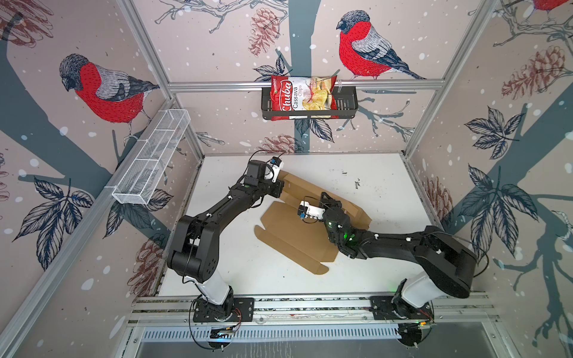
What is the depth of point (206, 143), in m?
1.221
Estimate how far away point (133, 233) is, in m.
0.776
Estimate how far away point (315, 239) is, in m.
0.916
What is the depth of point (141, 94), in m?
0.817
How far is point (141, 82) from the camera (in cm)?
81.9
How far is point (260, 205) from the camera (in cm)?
78.4
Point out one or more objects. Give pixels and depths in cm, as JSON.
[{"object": "white wire mesh basket", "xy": [139, 184], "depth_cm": 71.0}]
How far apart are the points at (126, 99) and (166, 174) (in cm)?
33.7
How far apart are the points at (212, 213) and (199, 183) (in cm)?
65.1
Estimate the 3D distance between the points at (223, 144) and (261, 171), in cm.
59.3
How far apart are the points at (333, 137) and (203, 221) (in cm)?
89.4
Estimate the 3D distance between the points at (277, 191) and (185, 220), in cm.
37.9
